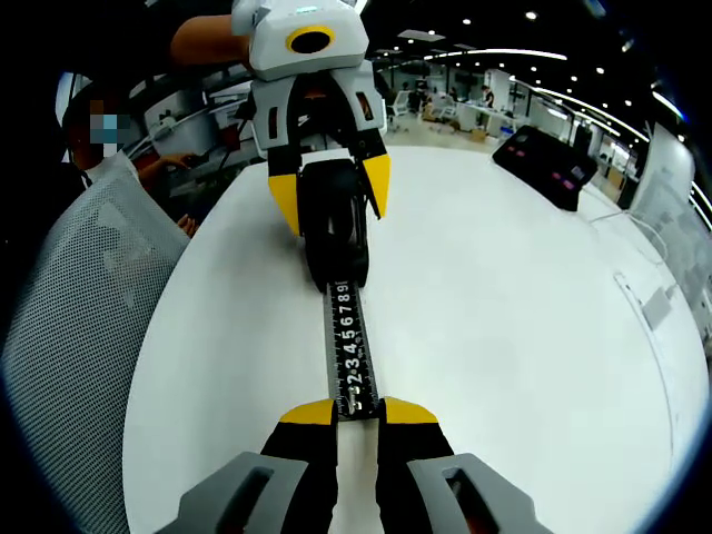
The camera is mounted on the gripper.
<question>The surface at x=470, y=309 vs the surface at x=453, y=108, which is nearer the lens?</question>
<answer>The surface at x=470, y=309</answer>
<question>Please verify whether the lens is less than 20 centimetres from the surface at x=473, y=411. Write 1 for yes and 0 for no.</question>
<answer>1</answer>
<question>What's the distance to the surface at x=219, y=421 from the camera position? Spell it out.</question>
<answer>Twelve centimetres</answer>
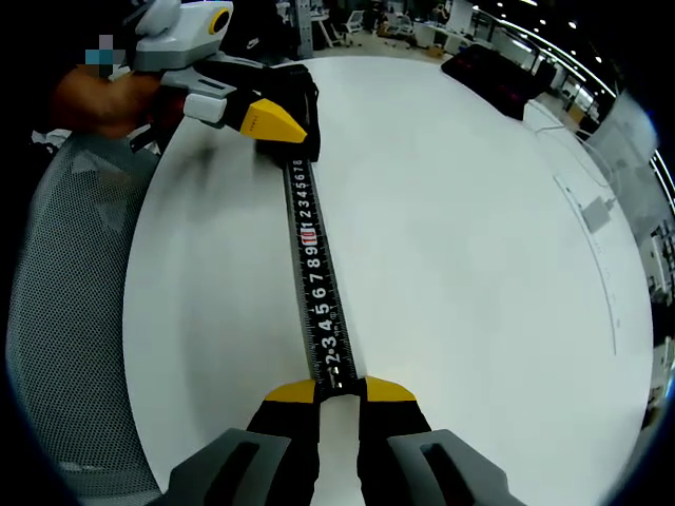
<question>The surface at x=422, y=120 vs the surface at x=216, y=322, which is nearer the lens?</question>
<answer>The surface at x=216, y=322</answer>
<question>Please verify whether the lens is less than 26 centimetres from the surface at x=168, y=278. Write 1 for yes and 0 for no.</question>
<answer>1</answer>
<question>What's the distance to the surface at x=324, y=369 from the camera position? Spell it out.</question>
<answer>Eleven centimetres</answer>
